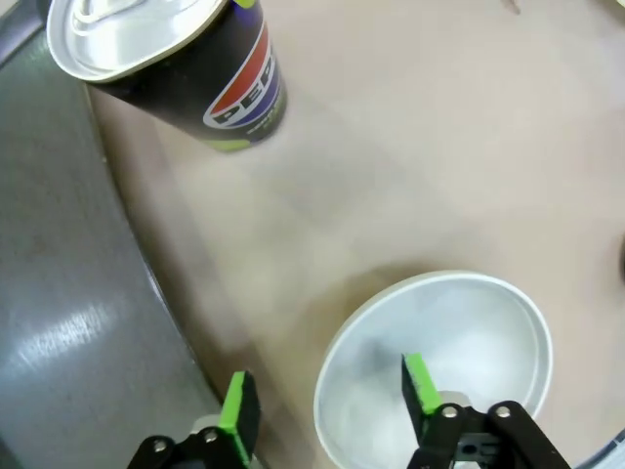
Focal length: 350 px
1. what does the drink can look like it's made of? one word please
metal
2. How much is the distance from the white bowl located at (469,323) to the point at (398,425)? Tell me briefly.
Around 2.5 inches, point to point.
3. The point at (472,432) or the point at (354,124): which one is nearer the camera? Answer in a sentence.
The point at (472,432) is nearer.
4. Distance, the point at (91,342) to the point at (62,93)? Answer in a sentence.
It comes to 5.9 inches.
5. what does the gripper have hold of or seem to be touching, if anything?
it isn't holding anything, but one finger is over the white bowl and may be touching it.
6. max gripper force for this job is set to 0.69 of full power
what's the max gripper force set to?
0.69 of full power
7. Range to the white bowl located at (469,323)? Tell me briefly.
Roughly 6.2 inches from the viewpoint.
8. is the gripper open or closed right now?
the gripper is open, with its two fingers spread apart.
